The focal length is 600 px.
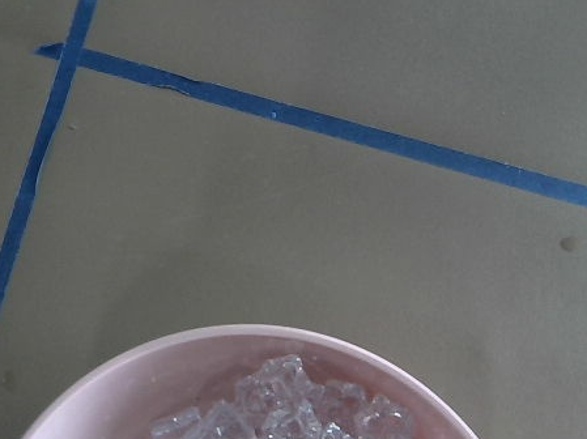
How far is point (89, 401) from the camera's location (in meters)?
0.230

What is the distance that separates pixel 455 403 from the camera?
0.298m

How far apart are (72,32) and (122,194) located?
0.301 ft

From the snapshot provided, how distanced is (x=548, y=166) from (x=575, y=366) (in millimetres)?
101

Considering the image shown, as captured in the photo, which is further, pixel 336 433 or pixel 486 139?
pixel 486 139

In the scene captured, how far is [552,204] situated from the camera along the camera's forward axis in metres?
0.303

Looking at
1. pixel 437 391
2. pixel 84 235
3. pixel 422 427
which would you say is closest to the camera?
pixel 422 427

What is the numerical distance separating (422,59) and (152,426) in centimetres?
22.4

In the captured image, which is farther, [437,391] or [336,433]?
[437,391]

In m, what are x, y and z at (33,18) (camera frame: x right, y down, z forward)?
(-0.140, -0.108, 0.333)

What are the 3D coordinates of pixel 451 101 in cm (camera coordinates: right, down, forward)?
(8.1, -6.1, 31.1)

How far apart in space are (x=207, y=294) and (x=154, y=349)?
0.097 m

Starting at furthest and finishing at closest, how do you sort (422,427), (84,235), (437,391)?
(84,235), (437,391), (422,427)

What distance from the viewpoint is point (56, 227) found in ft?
1.057

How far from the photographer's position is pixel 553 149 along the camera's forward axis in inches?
12.01

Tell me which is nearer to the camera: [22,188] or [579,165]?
[579,165]

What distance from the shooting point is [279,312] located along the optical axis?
1.014ft

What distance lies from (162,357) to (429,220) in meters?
0.152

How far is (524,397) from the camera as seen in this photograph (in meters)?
0.296

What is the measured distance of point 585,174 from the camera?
30.3 cm

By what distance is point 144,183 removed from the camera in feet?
1.051

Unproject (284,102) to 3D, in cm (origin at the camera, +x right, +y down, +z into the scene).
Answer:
(-0.5, -6.1, 31.8)

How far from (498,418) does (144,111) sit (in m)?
0.241
